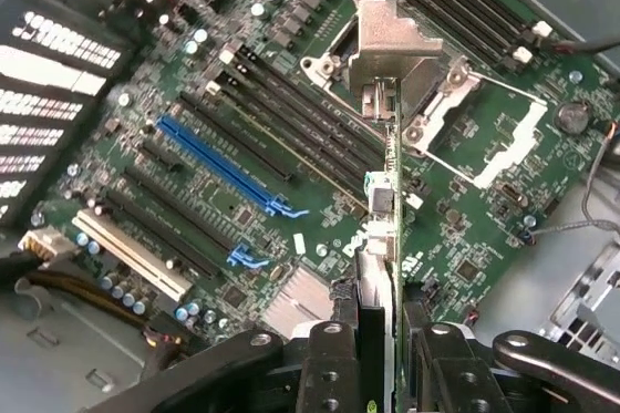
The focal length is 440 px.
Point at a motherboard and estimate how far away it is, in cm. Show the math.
Pixel: (215, 203)
Endpoints: (157, 25), (492, 286)
Apparent size = sqrt((492 - 157)**2 + (286 - 25)**2) = 425 px
True size ~ 28.4 cm
Depth = focal length * true size / apparent size = 440 * 28.4 / 425 = 29.4 cm
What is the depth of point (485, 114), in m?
0.29
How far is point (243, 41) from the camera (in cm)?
28.7
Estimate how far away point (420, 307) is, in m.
0.13
